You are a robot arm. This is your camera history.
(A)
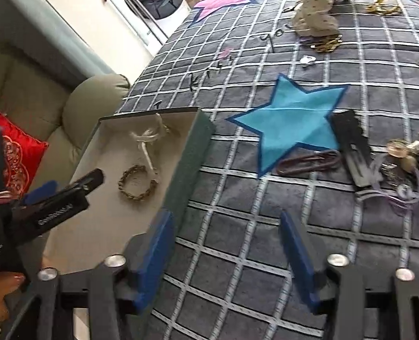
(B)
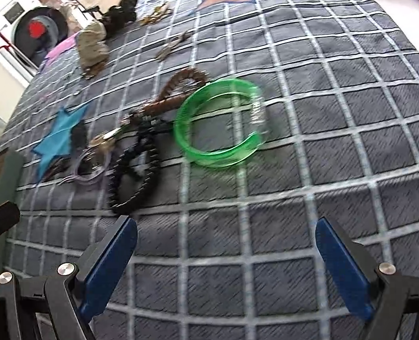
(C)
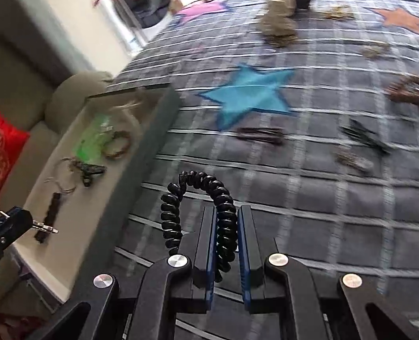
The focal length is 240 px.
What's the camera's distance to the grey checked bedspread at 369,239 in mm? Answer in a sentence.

Relative to the camera, the grey checked bedspread at 369,239 sits at a depth of 152 millimeters.

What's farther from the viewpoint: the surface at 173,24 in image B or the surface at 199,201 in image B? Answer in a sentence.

For the surface at 173,24 in image B versus the surface at 199,201 in image B, the deeper object is the surface at 173,24 in image B.

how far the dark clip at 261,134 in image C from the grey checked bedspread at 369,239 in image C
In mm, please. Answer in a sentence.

In the real scene, the dark clip at 261,134 in image C and the grey checked bedspread at 369,239 in image C are separated by 148 millimeters, point to point.

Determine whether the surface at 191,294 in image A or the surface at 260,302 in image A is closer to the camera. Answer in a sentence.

Looking at the surface at 191,294 in image A and the surface at 260,302 in image A, what sits nearer the lens is the surface at 260,302 in image A.

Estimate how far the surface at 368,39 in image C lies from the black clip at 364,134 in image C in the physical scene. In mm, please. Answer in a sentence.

A string stretched from the black clip at 364,134 in image C to the surface at 368,39 in image C would measure 193 millimeters.

